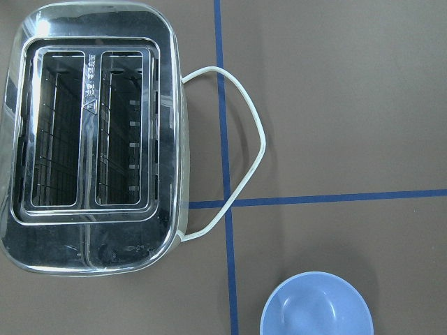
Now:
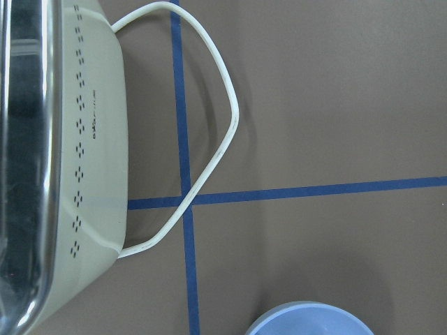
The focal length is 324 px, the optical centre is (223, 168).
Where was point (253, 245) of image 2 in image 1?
[275, 236]
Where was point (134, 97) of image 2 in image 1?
[192, 130]
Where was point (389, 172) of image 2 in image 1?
[373, 187]
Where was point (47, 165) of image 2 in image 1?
[177, 166]
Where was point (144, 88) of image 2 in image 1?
[199, 125]
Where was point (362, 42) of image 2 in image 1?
[352, 94]
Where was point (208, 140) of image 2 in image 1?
[243, 161]
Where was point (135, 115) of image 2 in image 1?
[193, 143]
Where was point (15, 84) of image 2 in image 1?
[162, 126]
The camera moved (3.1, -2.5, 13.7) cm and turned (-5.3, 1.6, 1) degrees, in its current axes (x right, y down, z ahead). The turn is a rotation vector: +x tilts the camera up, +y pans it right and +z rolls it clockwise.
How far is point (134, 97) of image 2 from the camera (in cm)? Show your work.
Match in image 1: (192, 130)
Lens distortion: small
Corrected for the turn = (192, 130) rotated by (5.3, -1.6, -1) degrees = (181, 100)
Parallax in x = 181 − 134 = 47 px
Pixels from centre = 181 − 223 = -42 px
Depth = (focal length × move right − pixels from centre × move ahead) ÷ parallax = (324 × 3.1 − (-42) × 13.7) ÷ 47 = (1004.4 − (-575.4)) ÷ 47 = 1579.8 ÷ 47 = 33.6 cm
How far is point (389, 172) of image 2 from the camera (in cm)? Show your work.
Match in image 1: (373, 187)
Lens distortion: small
Corrected for the turn = (373, 187) rotated by (5.3, -1.6, -1) degrees = (362, 154)
Parallax in x = 362 − 389 = -27 px
Pixels from centre = 362 − 223 = 139 px
Depth = (focal length × move right − pixels from centre × move ahead) ÷ parallax = (324 × 3.1 − 139 × 13.7) ÷ (-27) = (1004.4 − 1904.3) ÷ (-27) = -899.9 ÷ (-27) = 33.3 cm
